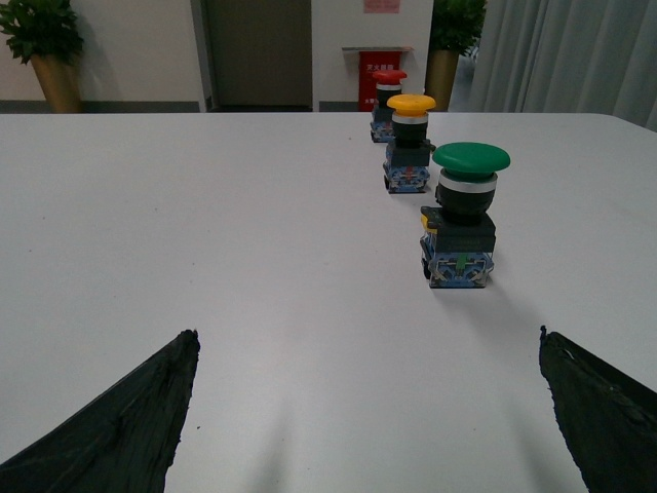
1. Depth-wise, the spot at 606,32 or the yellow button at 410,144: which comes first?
the yellow button at 410,144
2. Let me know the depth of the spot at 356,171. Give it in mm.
410 millimetres
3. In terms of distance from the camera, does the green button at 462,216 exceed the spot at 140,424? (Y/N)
Y
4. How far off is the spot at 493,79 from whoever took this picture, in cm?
157.9 centimetres
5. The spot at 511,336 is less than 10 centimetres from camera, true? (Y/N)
N
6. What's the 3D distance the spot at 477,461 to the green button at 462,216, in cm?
11.8 centimetres
